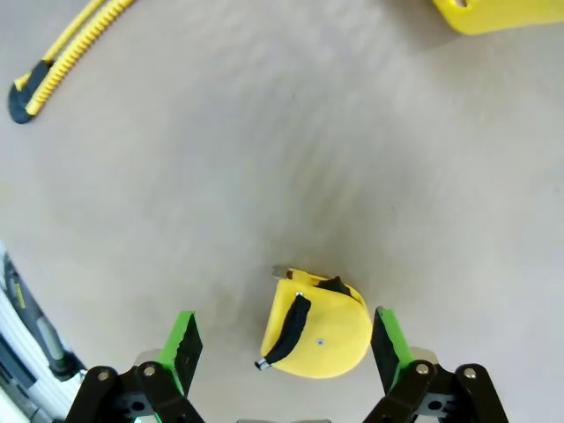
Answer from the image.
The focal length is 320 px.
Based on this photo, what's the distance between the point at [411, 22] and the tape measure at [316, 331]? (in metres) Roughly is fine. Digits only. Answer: 0.17
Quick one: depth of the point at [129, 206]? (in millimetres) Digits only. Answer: 176
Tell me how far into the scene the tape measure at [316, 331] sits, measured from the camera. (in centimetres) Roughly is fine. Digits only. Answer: 16
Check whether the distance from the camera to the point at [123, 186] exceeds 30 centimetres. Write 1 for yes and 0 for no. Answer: 0
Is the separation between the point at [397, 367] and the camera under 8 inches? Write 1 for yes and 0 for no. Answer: 1
